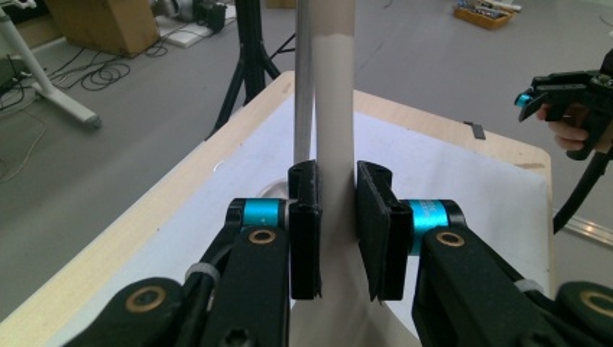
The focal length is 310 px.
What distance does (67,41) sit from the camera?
2.074 metres

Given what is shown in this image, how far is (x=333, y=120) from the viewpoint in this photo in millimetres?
96

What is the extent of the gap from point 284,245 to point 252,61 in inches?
56.70

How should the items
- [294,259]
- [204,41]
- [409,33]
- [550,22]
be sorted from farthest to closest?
[550,22], [409,33], [204,41], [294,259]

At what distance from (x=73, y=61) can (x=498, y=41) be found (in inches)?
115.78

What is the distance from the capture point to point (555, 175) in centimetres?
140.3

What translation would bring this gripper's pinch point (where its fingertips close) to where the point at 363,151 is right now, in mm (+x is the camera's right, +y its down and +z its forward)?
(95, -45, 453)

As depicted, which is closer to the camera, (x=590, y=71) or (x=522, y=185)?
(x=590, y=71)

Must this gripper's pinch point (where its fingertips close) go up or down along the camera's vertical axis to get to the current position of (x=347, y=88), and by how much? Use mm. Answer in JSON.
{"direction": "up", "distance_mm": 33}

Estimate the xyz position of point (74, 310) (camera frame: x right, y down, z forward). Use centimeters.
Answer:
(-26.9, 16.1, 36.2)

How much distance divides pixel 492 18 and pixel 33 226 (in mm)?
3164

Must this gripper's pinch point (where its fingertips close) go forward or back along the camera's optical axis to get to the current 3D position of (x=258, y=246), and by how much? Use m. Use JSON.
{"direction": "back", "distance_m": 0.045}

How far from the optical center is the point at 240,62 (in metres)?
1.426

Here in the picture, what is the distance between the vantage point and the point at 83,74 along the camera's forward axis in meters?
1.825

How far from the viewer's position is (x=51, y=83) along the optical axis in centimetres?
175.1

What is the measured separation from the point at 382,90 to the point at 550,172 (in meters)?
1.337

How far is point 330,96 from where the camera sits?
0.320 feet

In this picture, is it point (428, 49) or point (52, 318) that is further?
point (428, 49)

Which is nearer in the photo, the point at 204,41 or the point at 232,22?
the point at 204,41

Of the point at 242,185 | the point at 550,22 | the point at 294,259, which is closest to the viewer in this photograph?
the point at 294,259

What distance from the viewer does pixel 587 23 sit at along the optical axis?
2.658 metres

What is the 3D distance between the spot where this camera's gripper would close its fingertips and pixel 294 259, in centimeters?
4.0

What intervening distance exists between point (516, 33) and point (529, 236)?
269.3 cm

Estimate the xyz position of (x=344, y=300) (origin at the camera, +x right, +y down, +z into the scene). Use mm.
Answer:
(12, 40, 97)

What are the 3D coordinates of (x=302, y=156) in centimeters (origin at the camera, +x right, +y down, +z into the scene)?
(-0.2, -1.8, 36.3)

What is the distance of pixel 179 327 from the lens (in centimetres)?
5.4

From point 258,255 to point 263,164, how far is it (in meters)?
0.473
